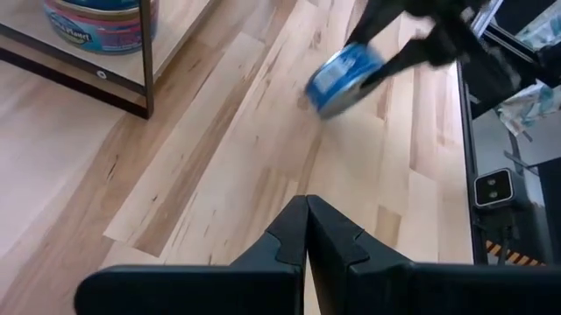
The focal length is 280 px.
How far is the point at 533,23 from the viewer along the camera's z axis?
274.5cm

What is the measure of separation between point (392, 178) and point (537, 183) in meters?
2.46

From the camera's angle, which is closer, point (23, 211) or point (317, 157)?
point (23, 211)

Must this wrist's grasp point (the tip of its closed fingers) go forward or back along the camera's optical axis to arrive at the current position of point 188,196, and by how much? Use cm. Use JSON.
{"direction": "forward", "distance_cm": 13.3}

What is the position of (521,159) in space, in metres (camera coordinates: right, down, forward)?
(1.860, -0.004, 2.190)

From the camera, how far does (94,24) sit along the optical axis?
195mm

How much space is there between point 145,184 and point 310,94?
0.570 feet

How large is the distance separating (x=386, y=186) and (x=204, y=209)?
20.5cm

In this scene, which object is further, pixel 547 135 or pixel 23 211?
pixel 547 135

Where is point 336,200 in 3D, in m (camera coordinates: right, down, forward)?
(0.056, 0.042, 0.295)

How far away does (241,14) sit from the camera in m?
0.38

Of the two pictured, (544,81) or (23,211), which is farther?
(544,81)

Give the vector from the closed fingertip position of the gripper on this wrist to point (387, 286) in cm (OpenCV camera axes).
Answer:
(0.6, 0.0, -6.7)

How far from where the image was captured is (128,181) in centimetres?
23.1

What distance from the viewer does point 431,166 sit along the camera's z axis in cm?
37.4

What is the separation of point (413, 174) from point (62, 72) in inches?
14.84

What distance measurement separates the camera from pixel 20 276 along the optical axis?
0.596 ft

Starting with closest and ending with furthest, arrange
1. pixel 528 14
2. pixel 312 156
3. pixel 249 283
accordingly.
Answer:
pixel 249 283, pixel 312 156, pixel 528 14

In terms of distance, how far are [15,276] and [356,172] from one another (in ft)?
0.97

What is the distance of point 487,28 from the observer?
2.033 ft

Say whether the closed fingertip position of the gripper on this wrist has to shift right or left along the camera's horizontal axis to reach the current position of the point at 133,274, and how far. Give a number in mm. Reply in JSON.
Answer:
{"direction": "left", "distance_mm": 28}

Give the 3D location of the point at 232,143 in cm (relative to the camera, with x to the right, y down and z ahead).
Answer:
(-4.9, -1.6, 28.2)

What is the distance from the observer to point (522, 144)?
7.576 feet

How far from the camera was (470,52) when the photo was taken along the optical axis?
0.20 meters

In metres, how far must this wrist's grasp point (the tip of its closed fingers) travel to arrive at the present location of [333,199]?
0.19

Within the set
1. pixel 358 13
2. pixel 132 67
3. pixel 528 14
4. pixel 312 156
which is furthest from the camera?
pixel 528 14

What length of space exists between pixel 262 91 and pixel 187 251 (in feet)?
0.63
